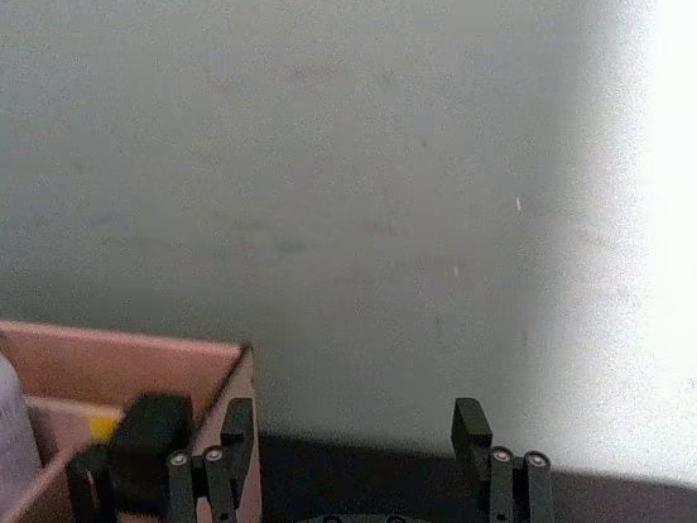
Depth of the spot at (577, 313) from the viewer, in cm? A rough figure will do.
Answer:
It's about 36 cm away.
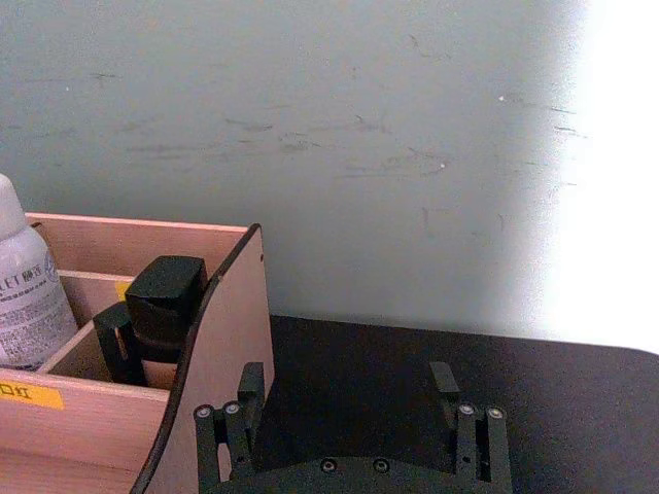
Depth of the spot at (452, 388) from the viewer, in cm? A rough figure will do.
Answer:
It's about 15 cm away.
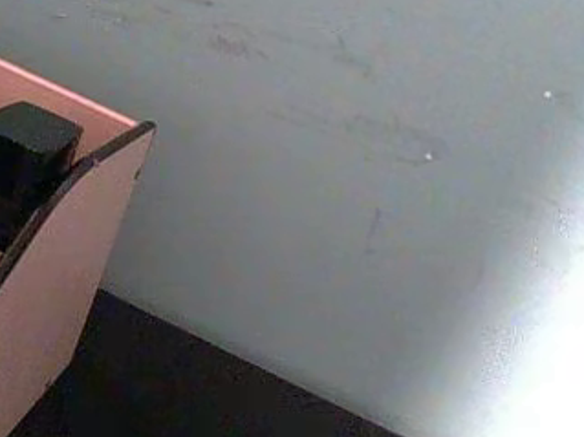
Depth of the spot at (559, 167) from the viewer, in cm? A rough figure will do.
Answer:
It's about 39 cm away.
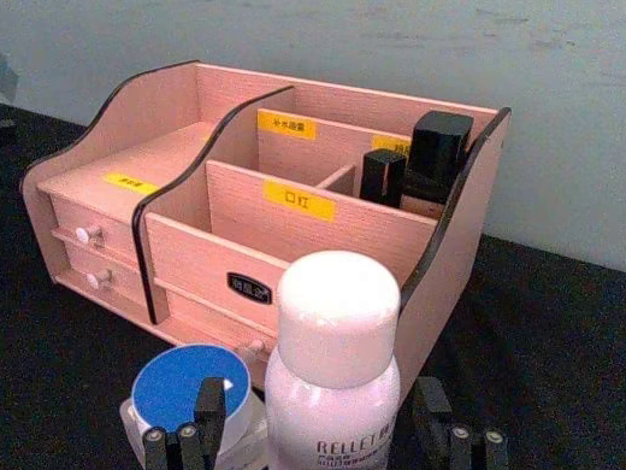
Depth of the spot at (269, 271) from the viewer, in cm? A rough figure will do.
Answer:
It's about 24 cm away.
